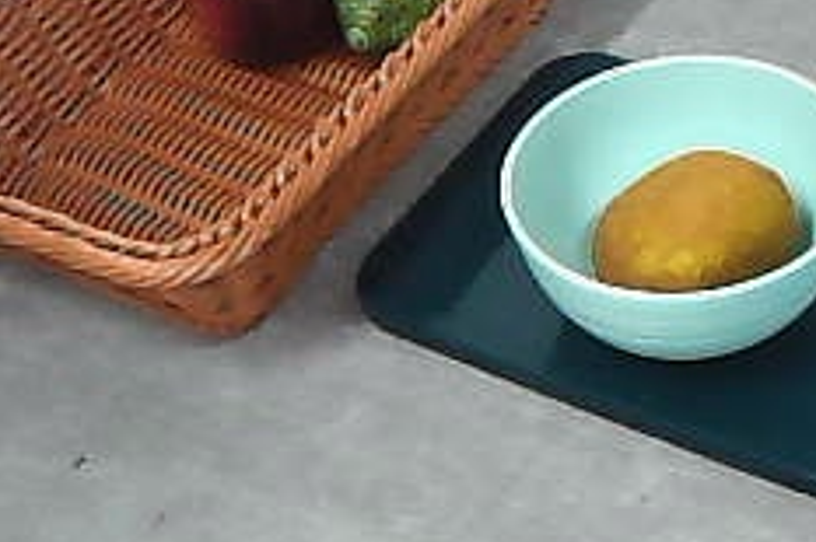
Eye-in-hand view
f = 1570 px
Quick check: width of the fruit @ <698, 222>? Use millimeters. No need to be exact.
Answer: ~68 millimetres
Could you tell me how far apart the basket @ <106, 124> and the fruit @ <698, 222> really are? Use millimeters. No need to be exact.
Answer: ~275 millimetres
